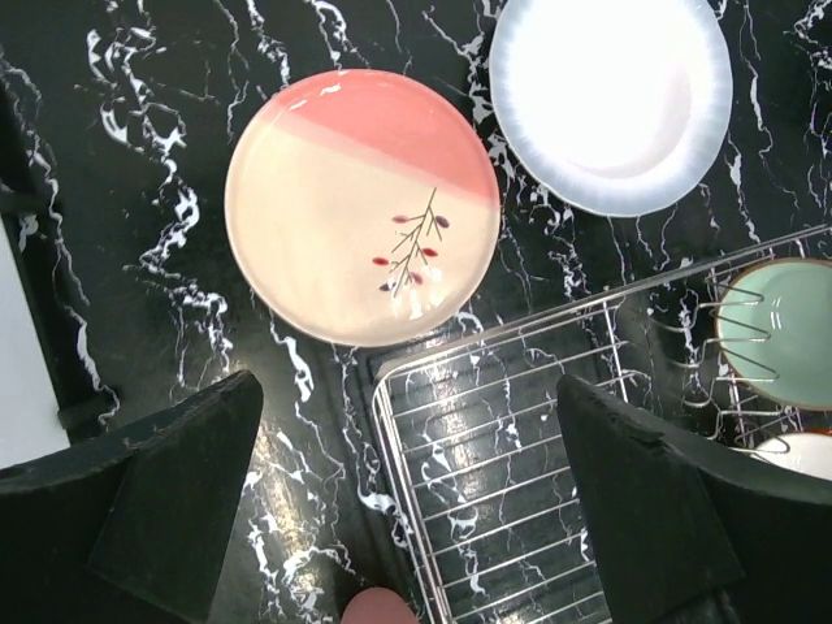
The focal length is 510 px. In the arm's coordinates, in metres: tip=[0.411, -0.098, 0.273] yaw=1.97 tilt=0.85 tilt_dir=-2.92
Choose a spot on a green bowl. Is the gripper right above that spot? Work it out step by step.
Green bowl: pixel (775, 308)
Going straight down, the gripper lands at: (349, 331)
Error right in the image ≈ 0.329 m
Error up in the image ≈ 0.022 m
Image right, in the arm's axes = (cos(yaw), sin(yaw)) = (cos(1.97), sin(1.97)) = (-0.389, 0.921)
Image up, in the arm's axes = (-sin(yaw), cos(yaw)) = (-0.921, -0.389)
Move = error right * image right + error up * image up = 0.329 * (-0.389, 0.921) + 0.022 * (-0.921, -0.389) = (-0.148, 0.294) m
New position = tip + move = (0.411, -0.098) + (-0.148, 0.294) = (0.263, 0.196) m
Distance to move = sqrt((-0.148)^2 + 0.294^2) = 0.329 m
Lined up (within 0.02 m)? 0.329 >= 0.02, so no
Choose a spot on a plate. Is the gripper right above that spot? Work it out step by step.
Plate: pixel (362, 194)
Going straight down, the gripper lands at: (349, 331)
Error right in the image ≈ 0.008 m
Error up in the image ≈ 0.105 m
Image right, in the arm's axes = (cos(yaw), sin(yaw)) = (cos(1.97), sin(1.97)) = (-0.389, 0.921)
Image up, in the arm's axes = (-sin(yaw), cos(yaw)) = (-0.921, -0.389)
Move = error right * image right + error up * image up = 0.008 * (-0.389, 0.921) + 0.105 * (-0.921, -0.389) = (-0.100, -0.033) m
New position = tip + move = (0.411, -0.098) + (-0.100, -0.033) = (0.311, -0.131) m
Distance to move = sqrt((-0.100)^2 + (-0.033)^2) = 0.105 m
Lined up (within 0.02 m)? 0.105 >= 0.02, so no
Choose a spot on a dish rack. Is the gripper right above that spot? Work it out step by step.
Dish rack: pixel (466, 408)
Going straight down, the gripper lands at: (349, 331)
Error right in the image ≈ 0.099 m
Error up in the image ≈ -0.067 m
Image right, in the arm's axes = (cos(yaw), sin(yaw)) = (cos(1.97), sin(1.97)) = (-0.389, 0.921)
Image up, in the arm's axes = (-sin(yaw), cos(yaw)) = (-0.921, -0.389)
Move = error right * image right + error up * image up = 0.099 * (-0.389, 0.921) + (-0.067) * (-0.921, -0.389) = (0.023, 0.117) m
New position = tip + move = (0.411, -0.098) + (0.023, 0.117) = (0.434, 0.019) m
Distance to move = sqrt(0.023^2 + 0.117^2) = 0.119 m
Lined up (within 0.02 m)? 0.119 >= 0.02, so no
